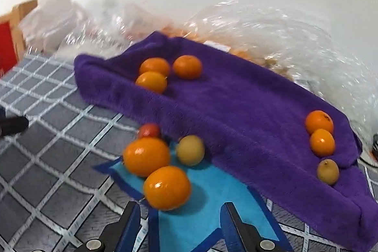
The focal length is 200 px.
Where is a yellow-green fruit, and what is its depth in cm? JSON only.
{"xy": [190, 149], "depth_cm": 16.1}
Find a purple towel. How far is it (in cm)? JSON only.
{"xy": [241, 116], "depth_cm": 22.8}
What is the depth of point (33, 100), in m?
0.209
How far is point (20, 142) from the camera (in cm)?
15.7
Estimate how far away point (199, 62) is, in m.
0.261
